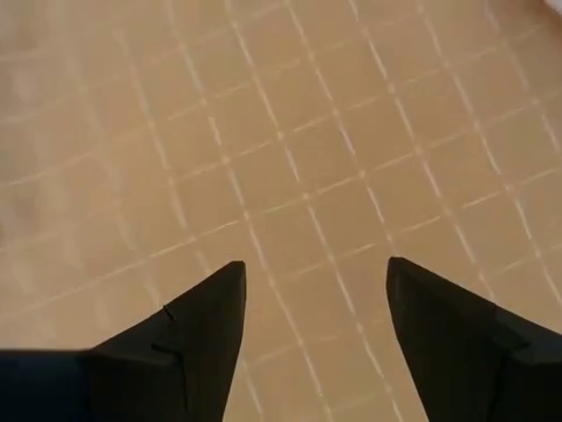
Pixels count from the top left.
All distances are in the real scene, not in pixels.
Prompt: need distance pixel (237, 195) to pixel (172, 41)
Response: about 9.6 cm

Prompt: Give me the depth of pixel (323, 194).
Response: about 19.6 cm

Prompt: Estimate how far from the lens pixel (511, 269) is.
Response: about 18.1 cm

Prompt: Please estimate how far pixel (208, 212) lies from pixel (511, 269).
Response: about 15.4 cm

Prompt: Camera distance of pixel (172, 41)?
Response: about 21.3 cm

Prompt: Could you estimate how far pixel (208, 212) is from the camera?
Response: about 20.2 cm

